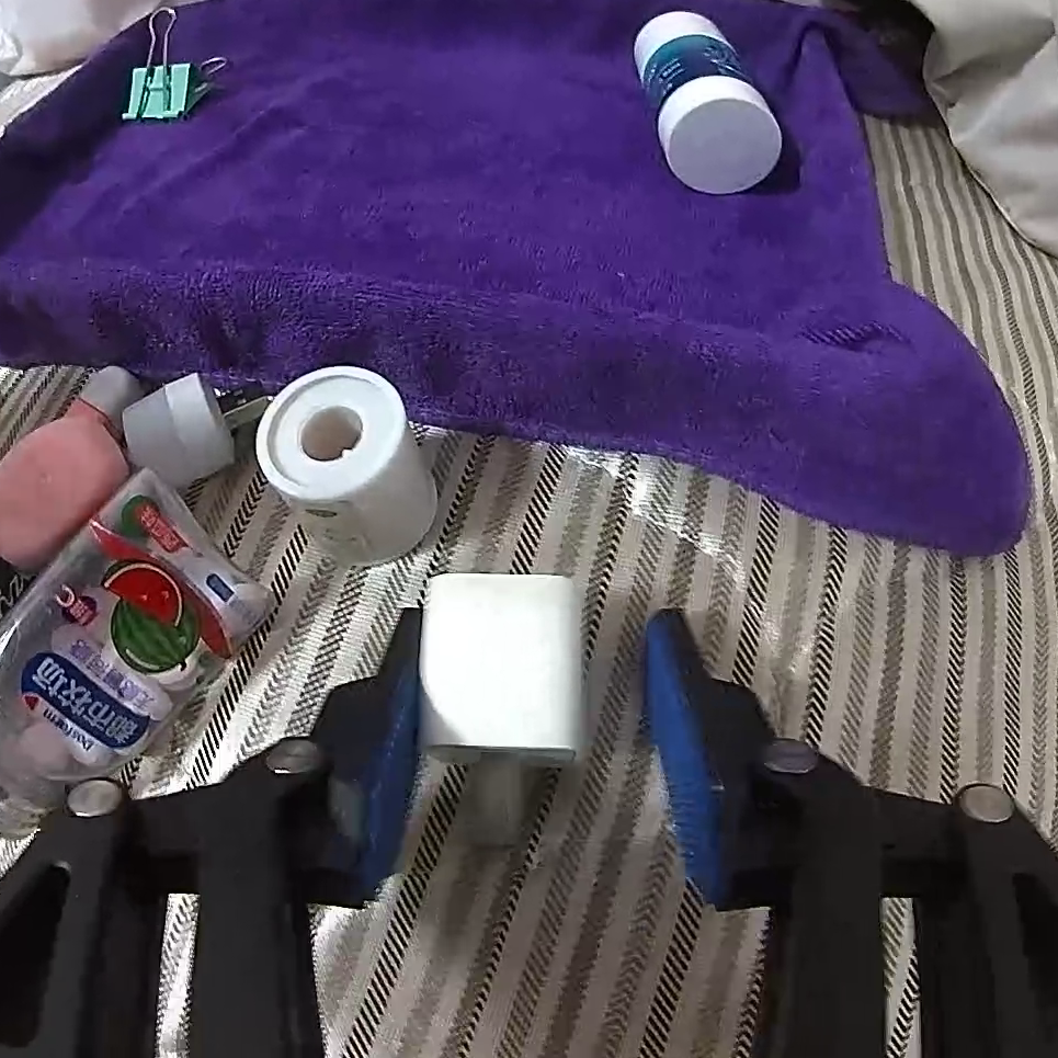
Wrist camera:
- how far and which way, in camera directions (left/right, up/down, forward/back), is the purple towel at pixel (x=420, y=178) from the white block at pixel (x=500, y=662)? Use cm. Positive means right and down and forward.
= (-3.2, -11.9, 10.6)
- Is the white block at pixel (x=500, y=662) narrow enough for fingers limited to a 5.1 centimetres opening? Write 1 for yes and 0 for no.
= 1
